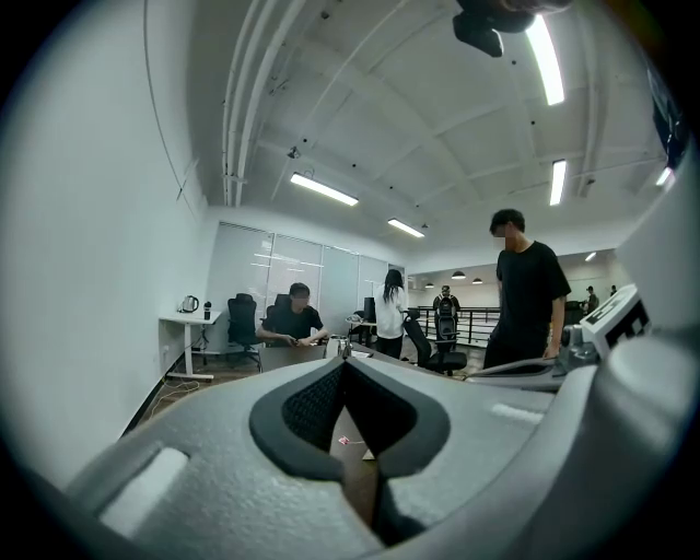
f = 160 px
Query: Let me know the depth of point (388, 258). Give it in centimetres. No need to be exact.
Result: roughly 498 centimetres
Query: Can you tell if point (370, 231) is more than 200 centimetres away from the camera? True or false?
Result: true
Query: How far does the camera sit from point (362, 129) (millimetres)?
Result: roughly 2147 millimetres
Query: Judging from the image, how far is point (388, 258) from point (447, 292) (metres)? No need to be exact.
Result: roughly 2.17 metres
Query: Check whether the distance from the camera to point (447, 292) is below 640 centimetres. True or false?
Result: true
